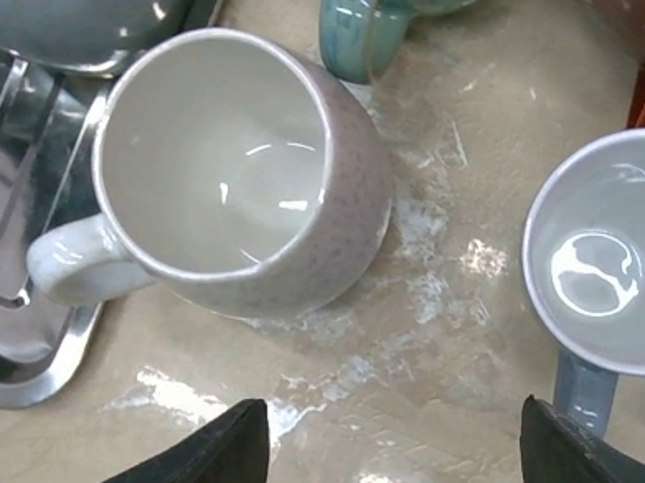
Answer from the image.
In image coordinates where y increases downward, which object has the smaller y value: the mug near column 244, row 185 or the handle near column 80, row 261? the mug
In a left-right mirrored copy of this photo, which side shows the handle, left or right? right
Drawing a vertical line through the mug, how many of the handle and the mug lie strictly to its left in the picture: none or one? one
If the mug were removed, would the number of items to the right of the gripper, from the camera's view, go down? no
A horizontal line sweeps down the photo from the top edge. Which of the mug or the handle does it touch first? the mug
